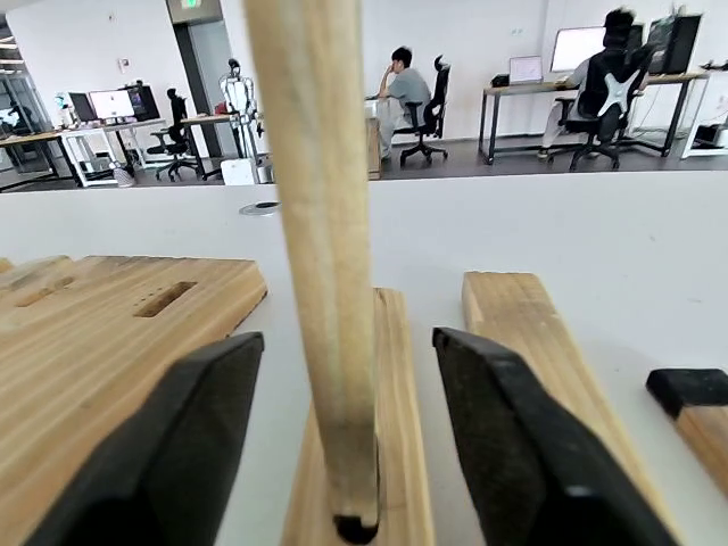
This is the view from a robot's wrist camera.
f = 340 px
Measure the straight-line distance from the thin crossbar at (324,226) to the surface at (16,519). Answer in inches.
4.8 in
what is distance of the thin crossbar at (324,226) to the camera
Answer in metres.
0.052 m
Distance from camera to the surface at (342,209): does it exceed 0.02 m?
Yes
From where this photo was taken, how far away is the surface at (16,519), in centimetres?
9.2 cm
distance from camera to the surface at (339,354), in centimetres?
6.5 cm
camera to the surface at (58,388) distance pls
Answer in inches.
5.4 in
